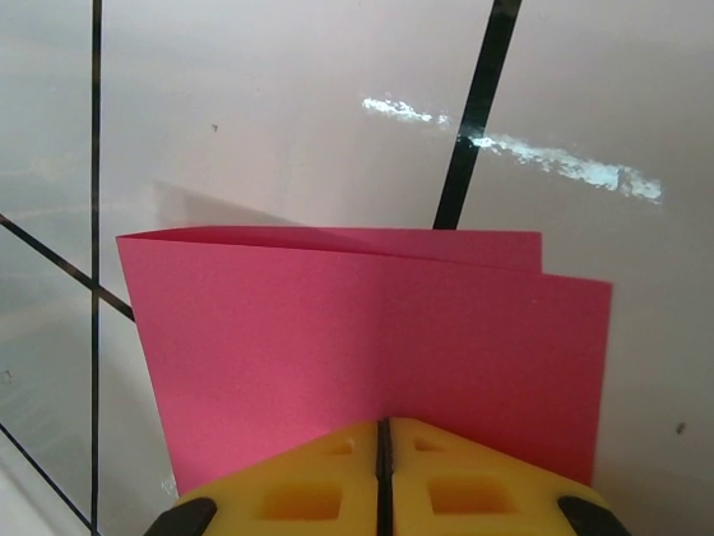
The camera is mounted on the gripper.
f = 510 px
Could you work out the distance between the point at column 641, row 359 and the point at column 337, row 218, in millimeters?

Around 53 mm.

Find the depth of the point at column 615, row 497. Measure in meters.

Around 0.072 m.

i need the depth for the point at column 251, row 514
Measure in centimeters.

Around 6.2 cm.

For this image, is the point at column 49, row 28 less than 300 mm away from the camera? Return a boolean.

True

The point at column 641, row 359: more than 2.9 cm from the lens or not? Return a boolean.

True

